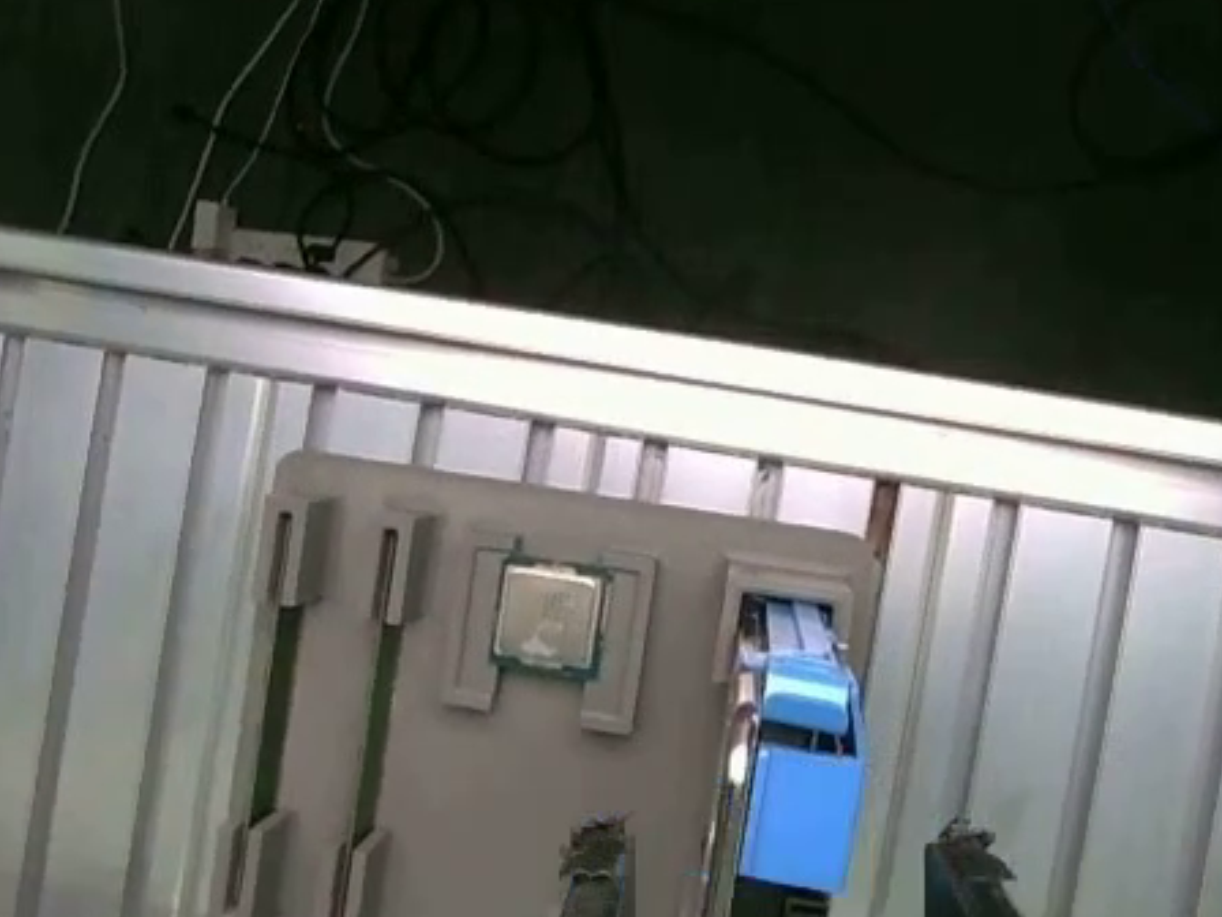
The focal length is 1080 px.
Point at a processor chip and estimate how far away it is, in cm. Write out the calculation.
Position in the image: (549, 601)
Edges: (496, 611), (599, 625)
Apparent size = √((599 - 496)² + (625 - 611)²) = 104 px
Real size ≈ 3.4 cm
Depth = focal length · real size / apparent size = 1080 · 3.4 / 104 = 35.3 cm
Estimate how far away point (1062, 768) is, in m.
0.357
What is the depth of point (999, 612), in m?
0.361
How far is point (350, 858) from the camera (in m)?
0.354
